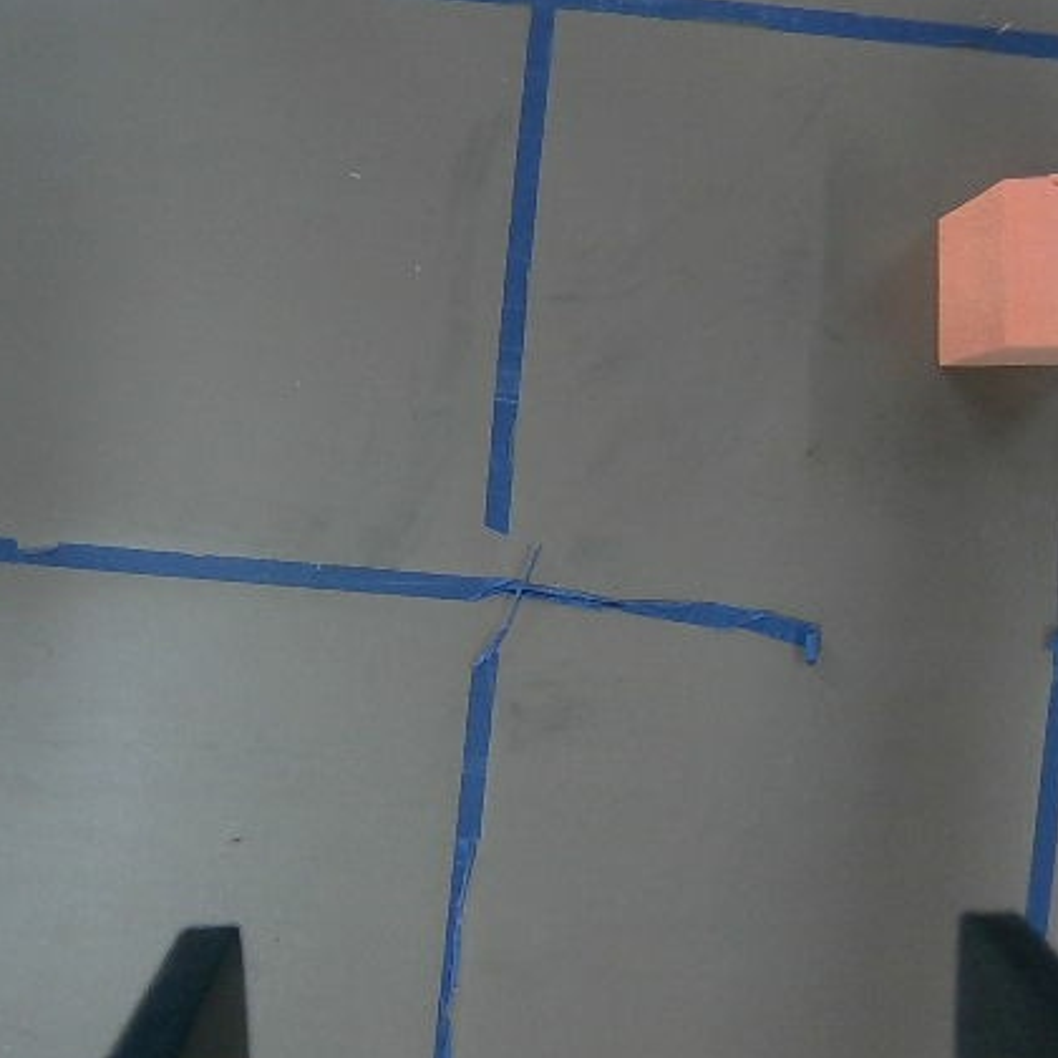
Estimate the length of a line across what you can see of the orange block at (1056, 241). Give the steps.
Physical size ≈ 6.6 cm
Opposite edges: (1056, 175), (1056, 361)
Apparent size = 361 - 175 = 186 px
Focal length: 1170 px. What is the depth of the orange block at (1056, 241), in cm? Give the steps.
Distance = focal length × physical size / apparent size = 1170 × 6.6 / 186 = 41.5 cm
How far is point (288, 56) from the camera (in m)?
0.459
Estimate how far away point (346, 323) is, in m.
0.464
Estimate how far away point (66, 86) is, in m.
0.457
